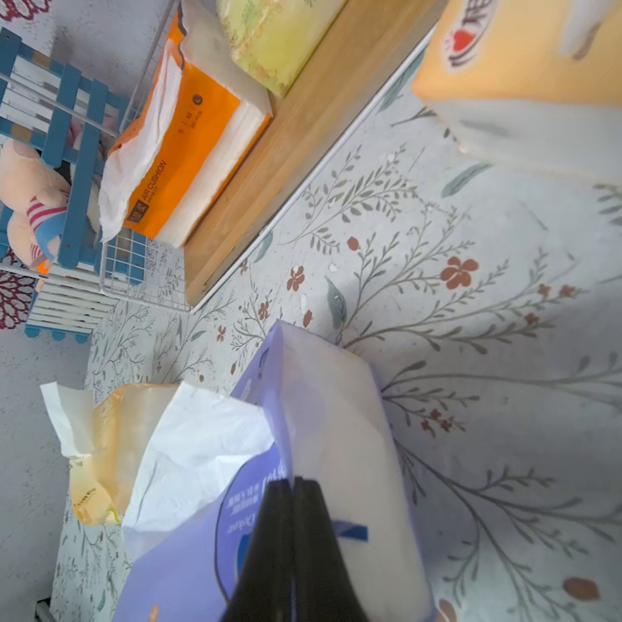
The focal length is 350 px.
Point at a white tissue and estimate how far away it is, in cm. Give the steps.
Position in the image: (69, 403)
Edge pixels: (65, 387), (82, 456)
Apparent span = sqrt((82 - 65)^2 + (456 - 387)^2) = 71 px
Actual span ≈ 5.2 cm
Depth = focal length * actual span / apparent span = 350 * 5.2 / 71 = 25.6 cm
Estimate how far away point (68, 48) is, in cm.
52.7
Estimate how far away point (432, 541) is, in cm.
13.4
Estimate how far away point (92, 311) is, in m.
0.592
